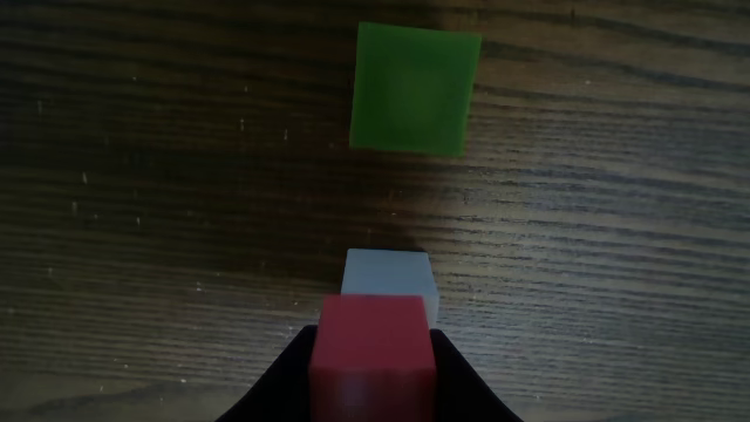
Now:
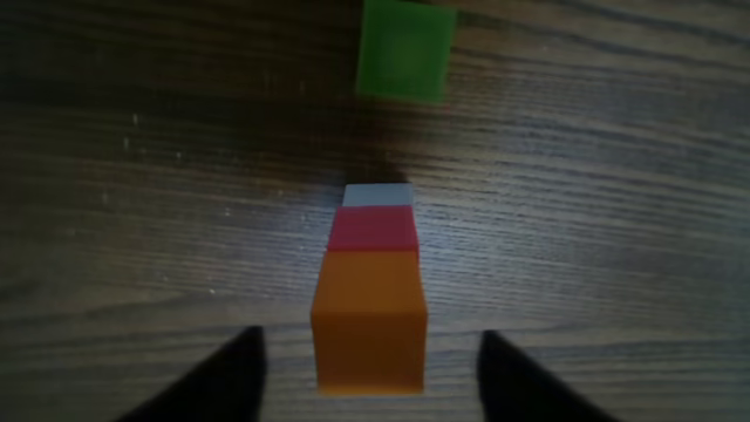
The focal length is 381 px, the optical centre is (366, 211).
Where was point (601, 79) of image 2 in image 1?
[660, 118]
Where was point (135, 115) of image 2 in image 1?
[84, 174]
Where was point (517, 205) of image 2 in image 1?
[557, 273]
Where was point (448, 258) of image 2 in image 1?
[471, 338]
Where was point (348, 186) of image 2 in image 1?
[350, 253]
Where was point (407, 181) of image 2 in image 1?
[419, 248]
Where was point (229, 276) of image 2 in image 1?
[202, 362]
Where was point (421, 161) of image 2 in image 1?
[436, 222]
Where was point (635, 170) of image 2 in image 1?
[706, 227]
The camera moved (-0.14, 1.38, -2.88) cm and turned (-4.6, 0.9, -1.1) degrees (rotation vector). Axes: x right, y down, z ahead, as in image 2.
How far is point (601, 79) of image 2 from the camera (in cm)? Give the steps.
Same point in image 1: (660, 118)
Lens distortion: small
Without the rotation = (660, 118) rotated by (4.6, -0.9, 1.1) degrees = (659, 92)
Shift in x = 659 - 601 = 58 px
Pixels from centre = 659 - 366 = 293 px
Depth = (focal length · move right - pixels from centre · move ahead) / shift = (381 · (-0.14) - 293 · (-2.88)) / 58 = (-53.34 - (-843.84)) / 58 = 790.5 / 58 = 13.6 cm
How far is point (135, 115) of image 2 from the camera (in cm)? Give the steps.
Same point in image 1: (84, 174)
Lens distortion: small
Without the rotation = (84, 174) rotated by (4.6, -0.9, 1.1) degrees = (72, 137)
Shift in x = 72 - 135 = -63 px
Pixels from centre = 72 - 366 = -294 px
Depth = (focal length · move right - pixels from centre · move ahead) / shift = (381 · (-0.14) - (-294) · (-2.88)) / (-63) = (-53.34 - 846.72) / (-63) = -900.06 / (-63) = 14.3 cm
